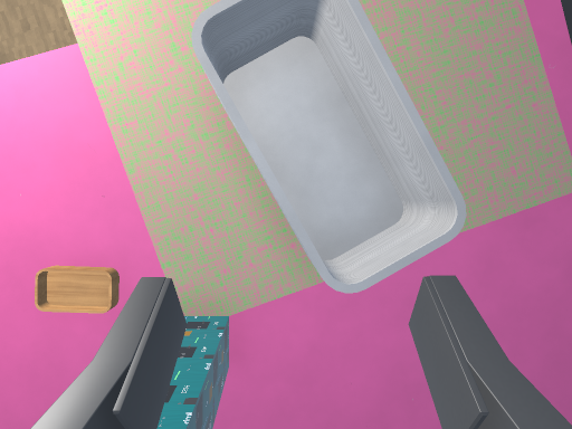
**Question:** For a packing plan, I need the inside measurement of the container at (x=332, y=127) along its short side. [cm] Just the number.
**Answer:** 10

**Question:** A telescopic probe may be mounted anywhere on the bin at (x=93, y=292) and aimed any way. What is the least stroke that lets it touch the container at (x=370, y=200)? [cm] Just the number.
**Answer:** 17

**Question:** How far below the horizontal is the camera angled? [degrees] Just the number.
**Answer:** 87

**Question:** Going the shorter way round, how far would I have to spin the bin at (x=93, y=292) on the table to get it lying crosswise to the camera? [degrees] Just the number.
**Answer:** 3

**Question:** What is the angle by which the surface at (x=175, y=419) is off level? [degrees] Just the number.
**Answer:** 90

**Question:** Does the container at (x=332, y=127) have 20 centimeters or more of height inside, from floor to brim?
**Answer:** No.

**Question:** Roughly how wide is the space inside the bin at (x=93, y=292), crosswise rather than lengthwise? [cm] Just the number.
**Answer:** 4

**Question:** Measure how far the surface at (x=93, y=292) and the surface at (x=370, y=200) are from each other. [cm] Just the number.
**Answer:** 29

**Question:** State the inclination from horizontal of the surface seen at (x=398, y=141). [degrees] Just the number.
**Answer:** 90

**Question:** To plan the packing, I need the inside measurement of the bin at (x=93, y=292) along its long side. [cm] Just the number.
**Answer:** 7

